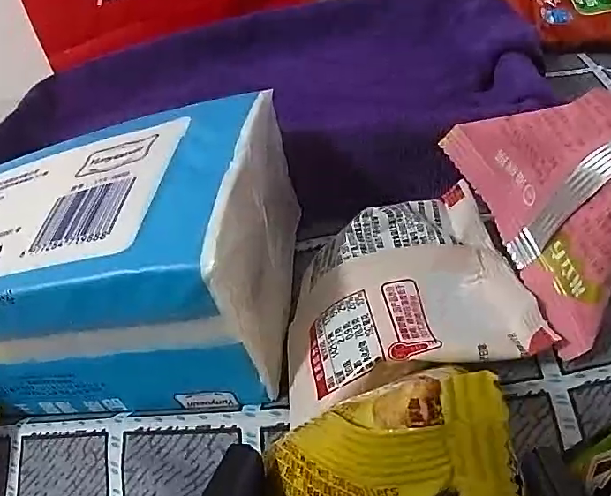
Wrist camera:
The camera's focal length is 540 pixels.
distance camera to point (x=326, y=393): 134 millimeters
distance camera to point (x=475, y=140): 163 millimeters
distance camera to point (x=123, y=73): 383 millimeters
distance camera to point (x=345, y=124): 190 millimeters
